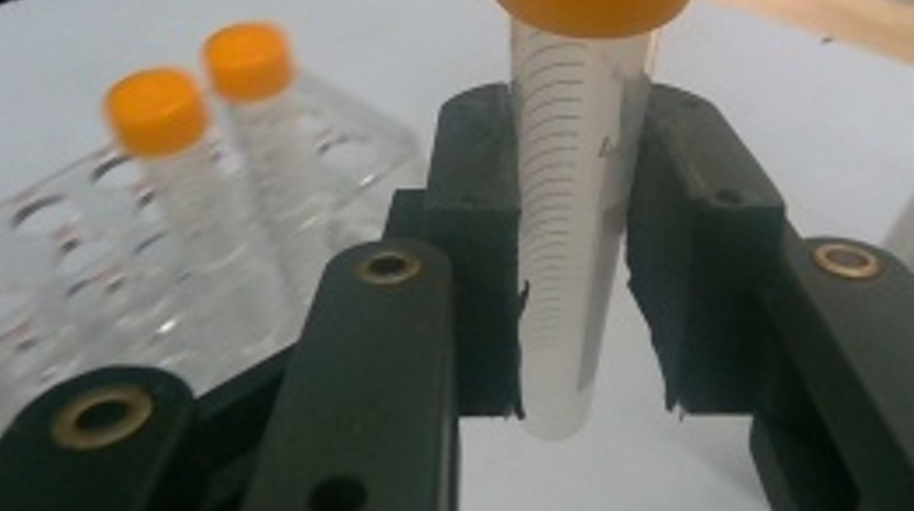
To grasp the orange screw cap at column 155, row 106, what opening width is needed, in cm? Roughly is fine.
approx. 2cm
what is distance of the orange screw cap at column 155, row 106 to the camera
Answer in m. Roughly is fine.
approx. 0.17m
